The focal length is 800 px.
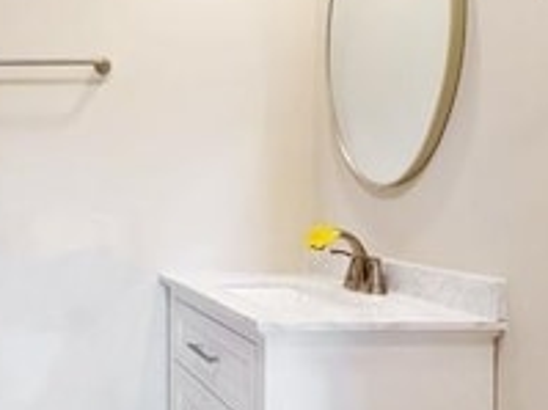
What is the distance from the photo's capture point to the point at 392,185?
219cm

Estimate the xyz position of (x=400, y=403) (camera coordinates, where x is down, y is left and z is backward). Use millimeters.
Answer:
(402, -235, -1763)

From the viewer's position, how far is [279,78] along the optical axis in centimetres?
266

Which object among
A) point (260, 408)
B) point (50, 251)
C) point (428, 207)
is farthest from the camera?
point (50, 251)

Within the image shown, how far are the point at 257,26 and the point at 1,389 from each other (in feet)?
4.65

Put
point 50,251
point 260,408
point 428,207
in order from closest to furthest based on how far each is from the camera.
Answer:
point 260,408
point 428,207
point 50,251

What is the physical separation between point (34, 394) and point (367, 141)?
125cm

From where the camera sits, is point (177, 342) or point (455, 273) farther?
point (177, 342)

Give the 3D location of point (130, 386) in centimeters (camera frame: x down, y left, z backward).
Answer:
(58, 45, -251)

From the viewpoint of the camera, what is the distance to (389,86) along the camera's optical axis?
221 cm

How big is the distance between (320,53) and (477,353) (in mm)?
1196

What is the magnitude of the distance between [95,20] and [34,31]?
7.7 inches

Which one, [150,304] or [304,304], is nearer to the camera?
[304,304]

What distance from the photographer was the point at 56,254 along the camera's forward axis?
2.44m

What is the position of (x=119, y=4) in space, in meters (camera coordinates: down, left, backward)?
(-0.64, 0.49, -2.49)

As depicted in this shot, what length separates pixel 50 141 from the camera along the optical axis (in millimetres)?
2425

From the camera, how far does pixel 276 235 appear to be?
2.66 metres

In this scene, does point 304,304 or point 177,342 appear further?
point 177,342

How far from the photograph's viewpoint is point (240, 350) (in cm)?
182

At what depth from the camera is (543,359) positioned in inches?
66.9

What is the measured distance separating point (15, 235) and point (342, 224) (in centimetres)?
99

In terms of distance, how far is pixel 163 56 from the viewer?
2.54 metres

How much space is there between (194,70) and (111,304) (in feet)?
2.60
